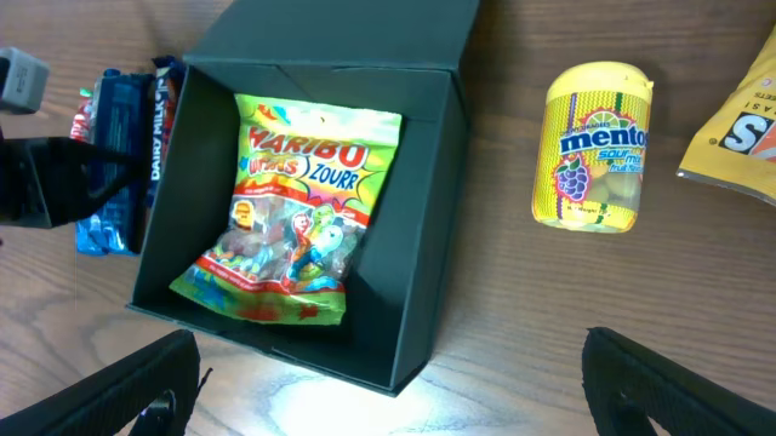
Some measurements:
(1) Shift needed to aim at the yellow packet located at (729, 161), excluding any forward motion? [cm] Format: JSON Count right and down as positive.
Solution: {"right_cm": 19.7, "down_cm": -0.7}
(2) Relative to where the hand is now, is the blue packet located at (106, 235) left or right? Format: JSON
Solution: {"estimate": "left"}
